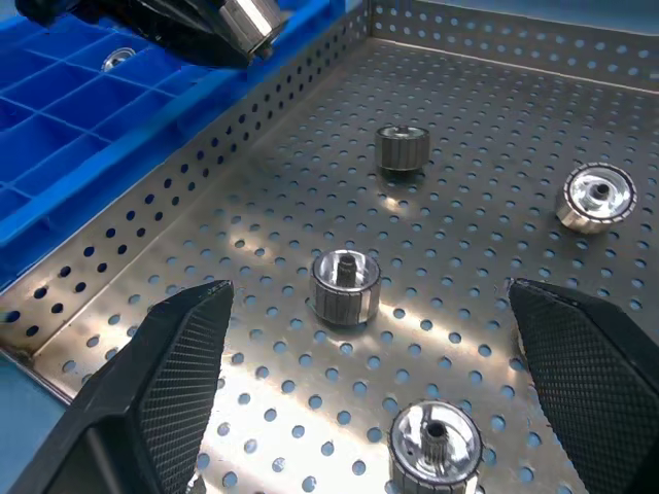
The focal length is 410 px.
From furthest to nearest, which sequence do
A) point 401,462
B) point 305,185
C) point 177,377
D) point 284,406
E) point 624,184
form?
point 305,185 > point 624,184 > point 284,406 > point 401,462 > point 177,377

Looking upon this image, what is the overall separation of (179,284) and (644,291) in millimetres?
281

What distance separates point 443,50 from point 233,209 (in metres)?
0.30

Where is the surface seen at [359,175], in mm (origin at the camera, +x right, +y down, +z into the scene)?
(30, -53, 320)

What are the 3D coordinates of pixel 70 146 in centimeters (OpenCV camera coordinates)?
(-17.5, -6.7, 28.5)

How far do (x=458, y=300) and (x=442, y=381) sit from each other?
0.05 m

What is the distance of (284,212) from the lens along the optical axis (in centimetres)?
29.6

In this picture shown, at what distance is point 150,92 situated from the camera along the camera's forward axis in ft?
1.04

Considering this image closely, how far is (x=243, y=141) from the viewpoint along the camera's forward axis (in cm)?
33.0

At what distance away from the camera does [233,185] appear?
314mm

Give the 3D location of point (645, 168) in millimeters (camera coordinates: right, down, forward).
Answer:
(244, -56, 305)

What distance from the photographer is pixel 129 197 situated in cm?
24.9

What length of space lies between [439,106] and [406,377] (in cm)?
25.8

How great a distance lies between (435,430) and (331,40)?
0.35 m

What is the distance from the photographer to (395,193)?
30.5cm

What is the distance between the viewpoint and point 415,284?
25.2cm

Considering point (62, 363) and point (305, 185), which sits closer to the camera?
point (62, 363)

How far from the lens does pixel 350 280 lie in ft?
0.72

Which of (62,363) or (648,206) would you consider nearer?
(62,363)

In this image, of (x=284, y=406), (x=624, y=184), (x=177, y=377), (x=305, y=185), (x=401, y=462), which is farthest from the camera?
(x=305, y=185)

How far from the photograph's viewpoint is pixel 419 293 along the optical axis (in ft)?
0.81

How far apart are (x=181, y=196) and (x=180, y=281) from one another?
0.212 ft
